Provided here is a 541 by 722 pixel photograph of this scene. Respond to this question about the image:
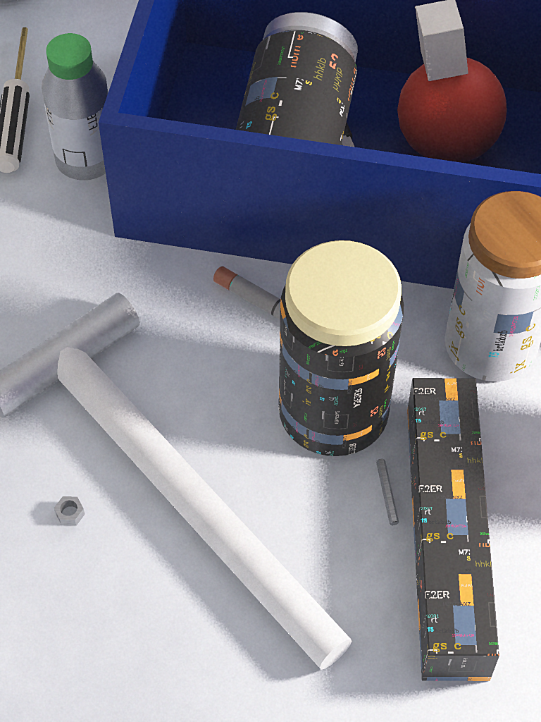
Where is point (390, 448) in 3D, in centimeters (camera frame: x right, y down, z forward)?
(7.7, 5.6, 93.8)

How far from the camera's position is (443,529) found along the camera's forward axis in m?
0.861

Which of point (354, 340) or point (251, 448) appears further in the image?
point (251, 448)

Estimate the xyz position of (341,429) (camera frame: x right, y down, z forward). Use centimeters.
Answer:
(4.4, 4.2, 89.9)

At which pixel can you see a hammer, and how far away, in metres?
(167,467), 0.901 metres

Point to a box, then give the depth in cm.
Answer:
(451, 532), 86.0 cm

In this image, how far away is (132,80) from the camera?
37.69 inches

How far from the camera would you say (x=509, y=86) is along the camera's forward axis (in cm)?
109.8

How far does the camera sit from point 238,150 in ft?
3.029

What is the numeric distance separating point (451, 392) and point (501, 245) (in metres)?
0.104

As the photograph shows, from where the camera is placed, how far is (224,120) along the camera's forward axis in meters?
1.081

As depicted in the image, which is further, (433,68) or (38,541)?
(433,68)

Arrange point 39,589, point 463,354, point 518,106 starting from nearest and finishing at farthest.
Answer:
1. point 39,589
2. point 463,354
3. point 518,106

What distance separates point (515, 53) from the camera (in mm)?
1069

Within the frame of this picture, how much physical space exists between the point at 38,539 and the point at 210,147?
0.880 ft

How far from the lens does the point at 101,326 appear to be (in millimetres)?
957

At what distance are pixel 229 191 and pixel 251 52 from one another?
7.94 inches

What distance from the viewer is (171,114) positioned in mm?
1084

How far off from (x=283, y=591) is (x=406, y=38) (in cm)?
44.3
